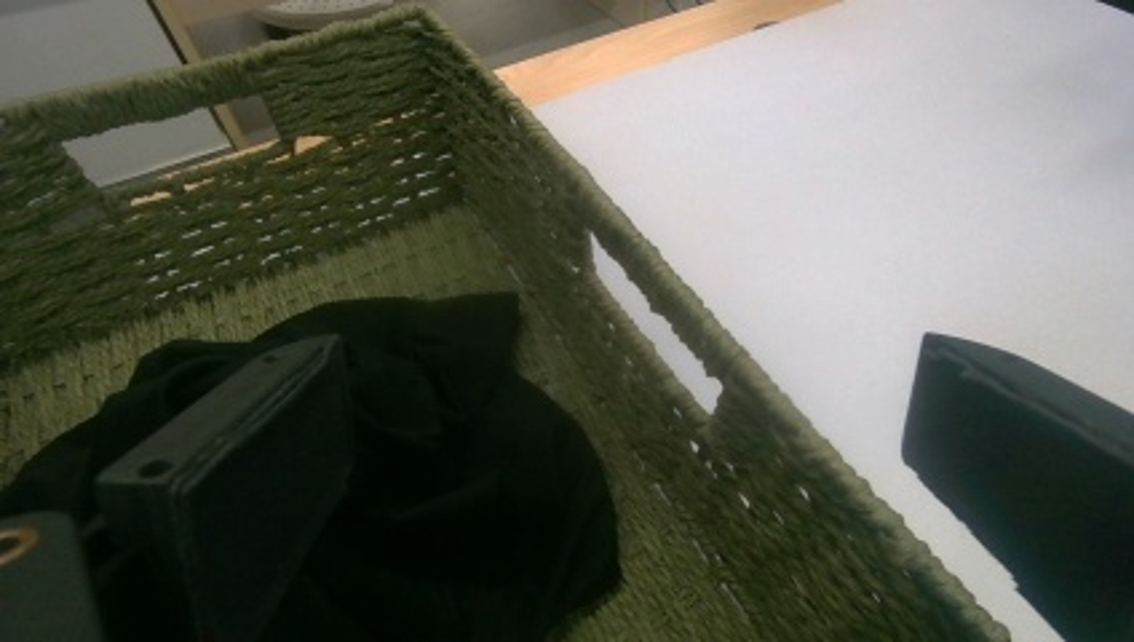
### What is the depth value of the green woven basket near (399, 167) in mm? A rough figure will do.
324 mm

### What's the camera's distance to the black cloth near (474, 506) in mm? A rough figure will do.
197 mm

